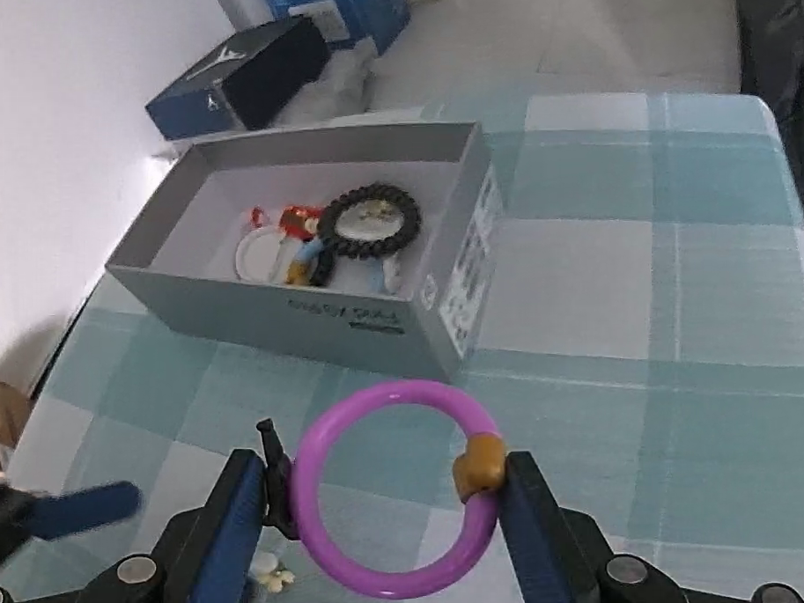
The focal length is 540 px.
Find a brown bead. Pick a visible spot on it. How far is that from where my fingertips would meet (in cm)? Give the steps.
Where the fingertips would meet: at (388, 471), depth ≈ 12.9 cm
Brown bead: at (476, 466), depth ≈ 11.0 cm
Forward = object depth − fingertip depth = 11.0 − 12.9 = -1.9 cm
Right of the fingertips ≈ 1.8 cm
Down from the fingertips ≈ -0.6 cm
Total distance = √(forward² + right² + down²) = √((-1.9)² + 1.8² + (-0.6)²) = 2.7 cm
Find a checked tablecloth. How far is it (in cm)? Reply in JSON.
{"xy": [661, 346], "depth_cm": 20.0}
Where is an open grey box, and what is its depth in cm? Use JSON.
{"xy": [283, 319], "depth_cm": 23.0}
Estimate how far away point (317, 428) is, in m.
0.129
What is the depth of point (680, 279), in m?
0.212
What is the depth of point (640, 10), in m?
1.104
